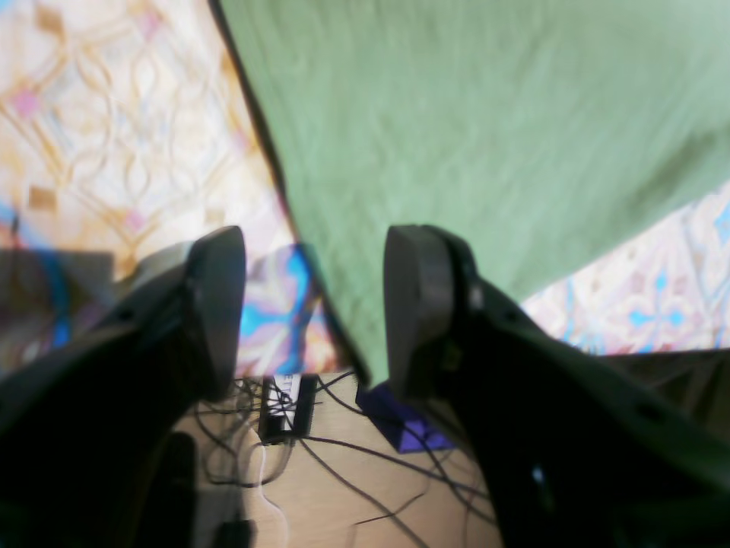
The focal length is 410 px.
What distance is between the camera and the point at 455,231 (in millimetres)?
195

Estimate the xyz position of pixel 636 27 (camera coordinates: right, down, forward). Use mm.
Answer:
(142, -130, 230)

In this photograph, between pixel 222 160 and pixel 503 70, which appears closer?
pixel 222 160

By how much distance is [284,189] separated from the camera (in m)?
0.15

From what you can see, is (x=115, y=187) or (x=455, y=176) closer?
(x=115, y=187)

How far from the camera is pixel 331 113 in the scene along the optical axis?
6.21 inches

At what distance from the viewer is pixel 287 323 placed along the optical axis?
0.16m

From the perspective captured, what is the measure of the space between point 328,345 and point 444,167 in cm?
9.3

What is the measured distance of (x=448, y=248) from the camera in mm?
91

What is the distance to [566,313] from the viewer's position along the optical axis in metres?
0.24

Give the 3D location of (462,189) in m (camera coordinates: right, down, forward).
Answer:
(0.044, -0.038, 0.193)

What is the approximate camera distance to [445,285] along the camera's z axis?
8.5 cm

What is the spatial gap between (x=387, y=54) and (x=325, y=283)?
3.70 inches

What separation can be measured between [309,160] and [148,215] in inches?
2.41

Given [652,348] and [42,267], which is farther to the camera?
[652,348]

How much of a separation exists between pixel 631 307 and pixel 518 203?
0.386ft

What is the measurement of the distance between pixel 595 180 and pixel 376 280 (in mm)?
141

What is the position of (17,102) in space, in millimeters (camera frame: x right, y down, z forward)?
(-101, -50, 111)

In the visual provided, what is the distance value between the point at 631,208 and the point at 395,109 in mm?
165

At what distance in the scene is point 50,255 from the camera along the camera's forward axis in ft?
0.39

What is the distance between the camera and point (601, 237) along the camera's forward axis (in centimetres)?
24.3

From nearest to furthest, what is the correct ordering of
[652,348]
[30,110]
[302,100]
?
[30,110] < [302,100] < [652,348]

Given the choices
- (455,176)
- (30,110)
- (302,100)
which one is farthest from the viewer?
(455,176)
